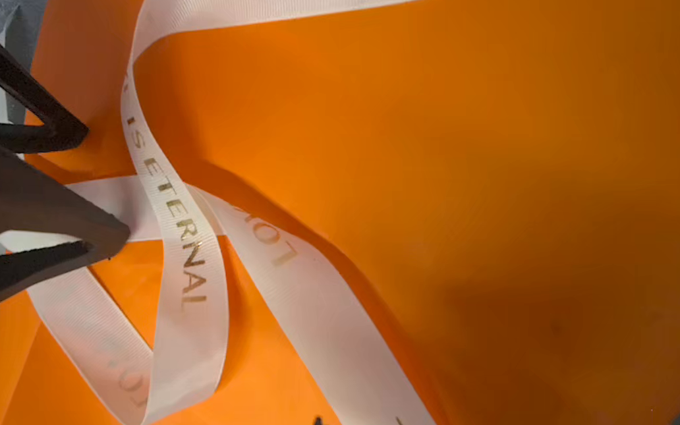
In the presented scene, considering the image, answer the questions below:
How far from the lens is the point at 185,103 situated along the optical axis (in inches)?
6.34

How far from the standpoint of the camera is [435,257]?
14.3 cm

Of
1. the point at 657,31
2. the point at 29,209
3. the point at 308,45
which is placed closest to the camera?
the point at 29,209

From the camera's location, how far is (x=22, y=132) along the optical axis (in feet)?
0.543

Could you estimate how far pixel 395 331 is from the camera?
0.476ft

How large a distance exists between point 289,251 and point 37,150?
12.4 cm

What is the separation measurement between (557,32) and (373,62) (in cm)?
4.8

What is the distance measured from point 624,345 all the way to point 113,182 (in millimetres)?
173

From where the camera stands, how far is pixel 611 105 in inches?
5.16

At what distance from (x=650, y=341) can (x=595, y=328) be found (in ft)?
0.037

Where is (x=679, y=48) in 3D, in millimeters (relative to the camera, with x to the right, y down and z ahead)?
(79, -37, 127)

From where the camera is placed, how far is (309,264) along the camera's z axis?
145mm

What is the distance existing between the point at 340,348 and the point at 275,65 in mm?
91

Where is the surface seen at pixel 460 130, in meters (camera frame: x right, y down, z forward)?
(0.033, -0.023, 0.140)

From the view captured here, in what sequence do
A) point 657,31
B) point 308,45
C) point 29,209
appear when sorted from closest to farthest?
point 29,209 → point 657,31 → point 308,45

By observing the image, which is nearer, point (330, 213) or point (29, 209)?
point (29, 209)

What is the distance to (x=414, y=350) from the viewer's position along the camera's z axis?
14.4 cm

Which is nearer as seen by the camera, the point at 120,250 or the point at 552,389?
the point at 552,389

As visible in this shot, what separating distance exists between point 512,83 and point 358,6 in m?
0.050

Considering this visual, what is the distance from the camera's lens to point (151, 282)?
168 mm

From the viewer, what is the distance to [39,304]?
16.0 centimetres

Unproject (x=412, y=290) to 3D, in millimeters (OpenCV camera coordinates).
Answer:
(20, 22, 144)
